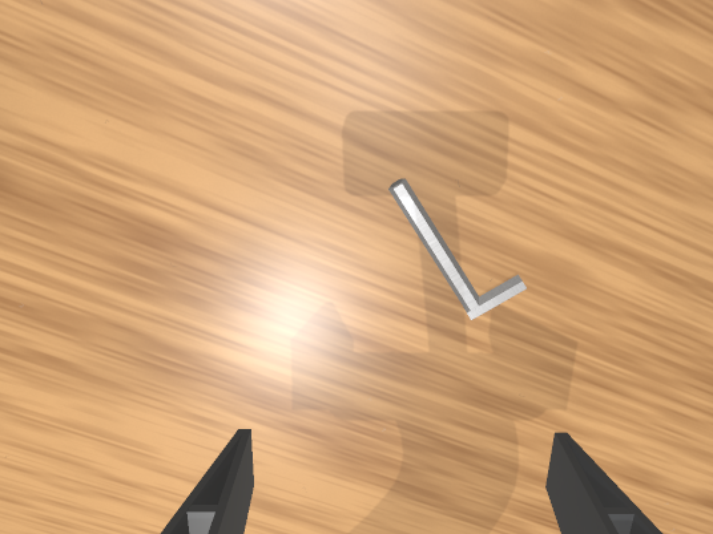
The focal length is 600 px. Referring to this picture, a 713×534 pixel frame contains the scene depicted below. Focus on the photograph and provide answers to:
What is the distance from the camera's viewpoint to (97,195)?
0.233 meters

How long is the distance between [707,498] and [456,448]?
0.133m

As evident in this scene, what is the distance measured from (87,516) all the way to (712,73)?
0.332m

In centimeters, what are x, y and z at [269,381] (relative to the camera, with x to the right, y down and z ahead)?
(-3.8, 5.0, 26.5)

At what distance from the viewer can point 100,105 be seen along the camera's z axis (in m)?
0.220

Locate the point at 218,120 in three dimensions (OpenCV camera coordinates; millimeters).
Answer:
(-51, -55, 223)

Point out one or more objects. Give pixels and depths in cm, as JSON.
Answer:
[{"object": "hex key", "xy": [447, 258], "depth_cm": 23.7}]

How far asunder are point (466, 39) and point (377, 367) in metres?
0.140

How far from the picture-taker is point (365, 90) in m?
0.219

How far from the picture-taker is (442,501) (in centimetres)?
29.2

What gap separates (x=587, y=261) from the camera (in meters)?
0.246

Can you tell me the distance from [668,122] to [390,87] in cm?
10.9

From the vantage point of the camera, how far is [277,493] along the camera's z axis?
288 mm

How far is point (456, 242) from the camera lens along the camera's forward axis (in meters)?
0.242

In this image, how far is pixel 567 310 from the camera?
0.254 m
